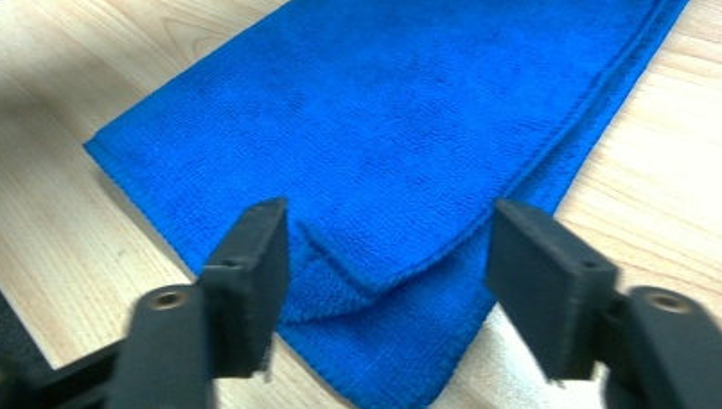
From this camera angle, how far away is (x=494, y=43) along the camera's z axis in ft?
0.57

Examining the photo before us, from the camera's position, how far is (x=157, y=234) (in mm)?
145

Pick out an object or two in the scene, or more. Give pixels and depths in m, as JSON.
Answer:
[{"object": "cloth", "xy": [397, 121], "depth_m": 0.154}]

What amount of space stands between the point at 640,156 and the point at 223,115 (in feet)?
0.54

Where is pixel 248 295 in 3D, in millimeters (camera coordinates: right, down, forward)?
(-19, 15, 65)

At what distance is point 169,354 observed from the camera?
5.1cm

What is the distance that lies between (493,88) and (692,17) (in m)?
0.11

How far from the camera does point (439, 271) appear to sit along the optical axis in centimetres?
10.8

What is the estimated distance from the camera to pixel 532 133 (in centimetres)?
14.1

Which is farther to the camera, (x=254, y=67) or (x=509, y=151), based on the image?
(x=254, y=67)

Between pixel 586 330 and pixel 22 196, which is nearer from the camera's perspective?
pixel 586 330

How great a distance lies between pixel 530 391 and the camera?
0.359ft

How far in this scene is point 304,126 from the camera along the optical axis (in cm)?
15.7

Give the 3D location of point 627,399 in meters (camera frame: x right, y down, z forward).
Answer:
(0.040, 0.030, 0.060)

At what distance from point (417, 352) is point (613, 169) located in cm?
10.5

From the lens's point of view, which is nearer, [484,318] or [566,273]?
[566,273]

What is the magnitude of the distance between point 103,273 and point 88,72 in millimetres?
116

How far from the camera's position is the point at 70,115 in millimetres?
179
